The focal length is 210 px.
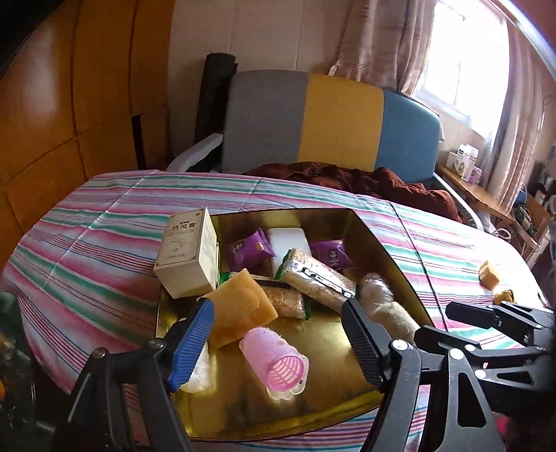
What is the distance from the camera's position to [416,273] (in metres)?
0.310

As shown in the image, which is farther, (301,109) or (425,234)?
(301,109)

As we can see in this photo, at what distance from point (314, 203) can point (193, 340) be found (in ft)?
1.309

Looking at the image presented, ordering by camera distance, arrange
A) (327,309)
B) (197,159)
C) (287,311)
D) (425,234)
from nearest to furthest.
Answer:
(287,311) → (327,309) → (425,234) → (197,159)

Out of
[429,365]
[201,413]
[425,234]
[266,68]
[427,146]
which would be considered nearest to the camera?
[429,365]

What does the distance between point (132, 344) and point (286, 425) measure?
18.9 centimetres

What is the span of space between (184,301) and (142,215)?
25.9 centimetres

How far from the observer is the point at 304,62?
0.866m

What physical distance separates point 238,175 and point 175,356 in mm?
504

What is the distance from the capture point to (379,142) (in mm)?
855

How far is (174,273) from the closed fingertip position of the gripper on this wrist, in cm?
11.1

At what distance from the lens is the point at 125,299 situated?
229 millimetres

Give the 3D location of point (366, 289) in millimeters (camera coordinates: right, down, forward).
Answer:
(112, 57, 244)

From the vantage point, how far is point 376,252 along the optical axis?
10.98 inches

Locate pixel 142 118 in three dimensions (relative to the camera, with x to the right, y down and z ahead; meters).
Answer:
(-0.731, -0.680, 0.847)

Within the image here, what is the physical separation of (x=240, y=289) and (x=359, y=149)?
0.944 m

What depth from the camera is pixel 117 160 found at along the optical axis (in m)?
0.766

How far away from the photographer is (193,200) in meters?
0.421

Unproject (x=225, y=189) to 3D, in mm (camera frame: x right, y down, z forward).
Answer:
(-115, -121, 462)

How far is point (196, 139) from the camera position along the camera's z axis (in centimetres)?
101.9

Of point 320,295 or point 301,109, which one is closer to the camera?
point 320,295

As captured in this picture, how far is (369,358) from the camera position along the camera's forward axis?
74mm

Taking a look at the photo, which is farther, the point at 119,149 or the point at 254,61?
the point at 254,61

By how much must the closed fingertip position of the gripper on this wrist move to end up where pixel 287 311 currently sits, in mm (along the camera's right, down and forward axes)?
(13, 40, 95)

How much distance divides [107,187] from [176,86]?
3.253 feet

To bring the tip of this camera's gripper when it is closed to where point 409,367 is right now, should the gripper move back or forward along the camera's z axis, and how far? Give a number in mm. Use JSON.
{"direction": "back", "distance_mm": 73}

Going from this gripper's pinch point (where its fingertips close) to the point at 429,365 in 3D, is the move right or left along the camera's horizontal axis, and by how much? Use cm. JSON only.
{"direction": "right", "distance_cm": 6.5}
